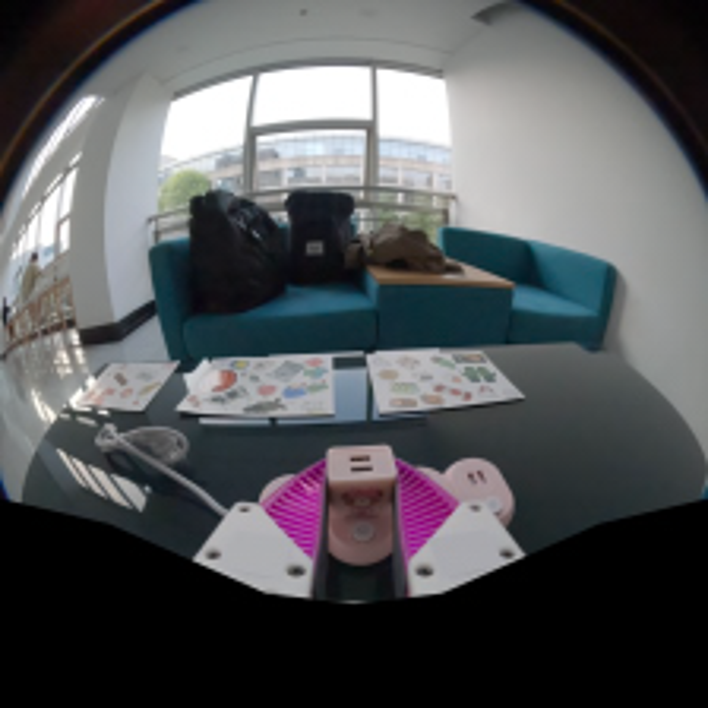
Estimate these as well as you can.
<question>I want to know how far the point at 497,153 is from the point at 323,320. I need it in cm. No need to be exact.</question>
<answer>204 cm</answer>
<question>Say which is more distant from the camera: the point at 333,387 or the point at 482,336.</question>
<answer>the point at 482,336</answer>
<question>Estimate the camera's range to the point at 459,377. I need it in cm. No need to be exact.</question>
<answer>38 cm</answer>
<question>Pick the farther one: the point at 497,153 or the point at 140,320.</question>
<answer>the point at 140,320</answer>
